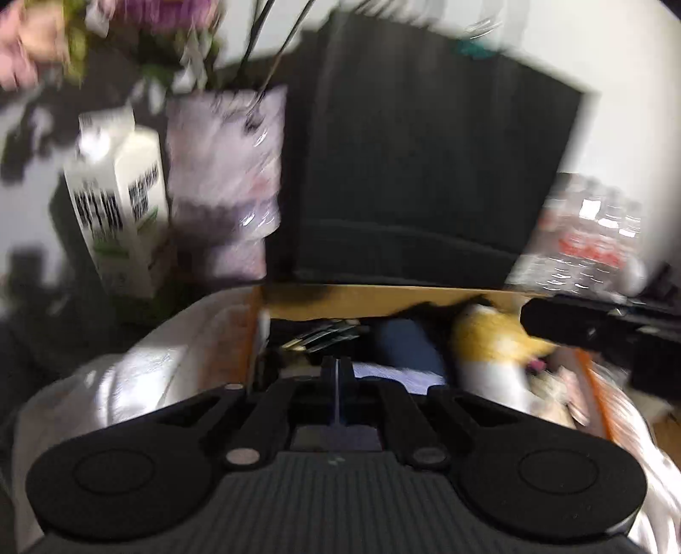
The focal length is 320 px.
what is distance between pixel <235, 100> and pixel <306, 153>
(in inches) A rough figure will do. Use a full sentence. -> The segment joining pixel <235, 100> and pixel <306, 153> has a length of 3 in.
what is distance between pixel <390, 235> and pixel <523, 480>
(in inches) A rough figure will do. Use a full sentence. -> The segment joining pixel <390, 235> and pixel <523, 480> has a length of 11 in.
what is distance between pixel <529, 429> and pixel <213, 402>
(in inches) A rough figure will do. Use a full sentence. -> The segment joining pixel <529, 429> and pixel <213, 402> has a length of 3 in.
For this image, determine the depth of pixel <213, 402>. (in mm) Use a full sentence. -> The range from the camera to pixel <213, 402> is 81 mm.
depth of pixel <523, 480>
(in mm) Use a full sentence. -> From the viewpoint of this photo, pixel <523, 480> is 45 mm away.
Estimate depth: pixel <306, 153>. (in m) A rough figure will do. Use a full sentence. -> Pixel <306, 153> has a depth from the camera of 0.26 m.
